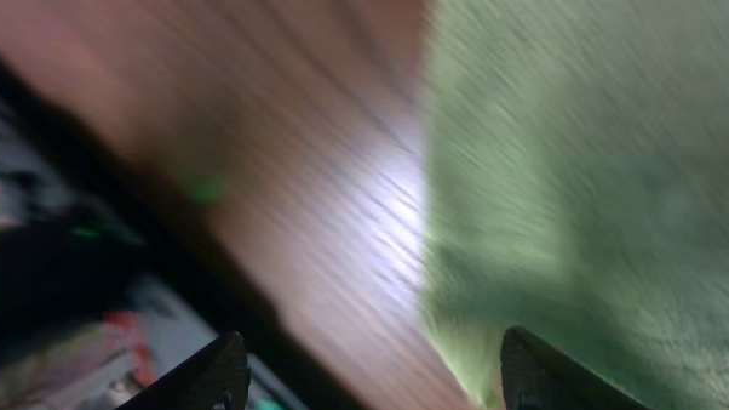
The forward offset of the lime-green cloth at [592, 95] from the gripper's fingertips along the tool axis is 1.9 inches.
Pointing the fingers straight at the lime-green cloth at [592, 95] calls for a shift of 2.6 inches to the right and 2.2 inches up.
